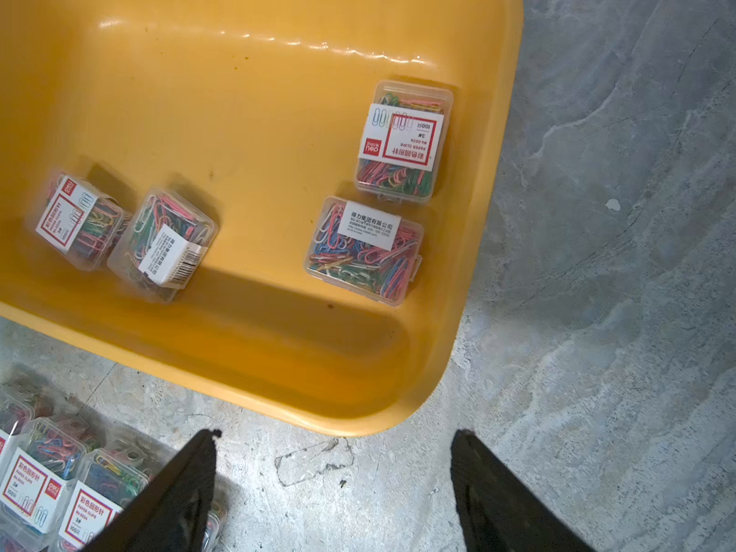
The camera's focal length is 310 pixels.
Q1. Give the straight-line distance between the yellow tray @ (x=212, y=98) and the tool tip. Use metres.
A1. about 0.259 m

